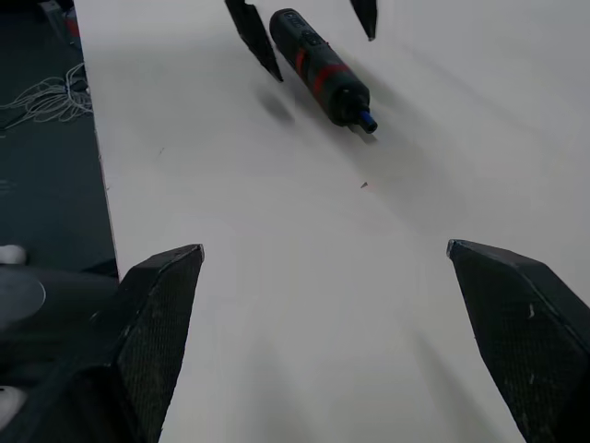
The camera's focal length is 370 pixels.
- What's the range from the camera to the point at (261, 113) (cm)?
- approximately 29.7 cm
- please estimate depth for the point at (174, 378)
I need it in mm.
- approximately 79 mm
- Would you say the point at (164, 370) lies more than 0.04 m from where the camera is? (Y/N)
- Y
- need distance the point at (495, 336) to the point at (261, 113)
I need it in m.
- approximately 0.256 m
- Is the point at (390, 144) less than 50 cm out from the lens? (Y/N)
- Y
